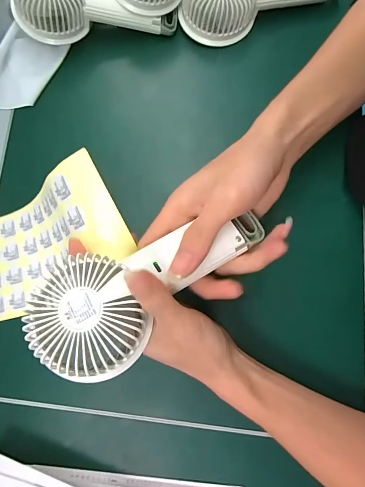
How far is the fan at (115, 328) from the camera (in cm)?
22.4
